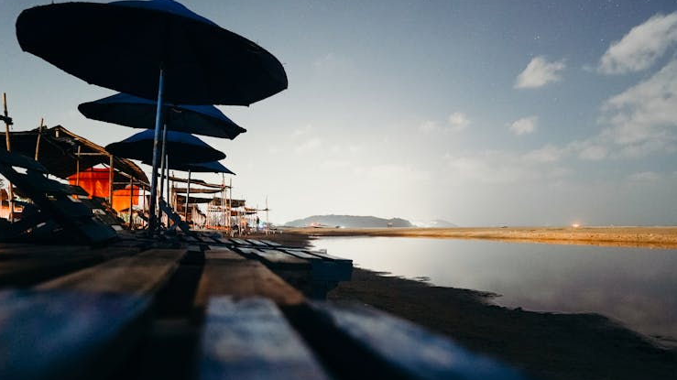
distance camera the umbrella pole seen at <155, 155>
A: 6.21 meters
B: 10.03 meters
C: 3.84 meters
C
distance camera the beach umbrella seen at <151, 51>
A: 3.75 meters
B: 7.05 meters
A
Work out how far the beach umbrella seen at <151, 51> is from the umbrella pole seen at <155, 155>.
A: 0.89 meters
B: 1.77 meters
A
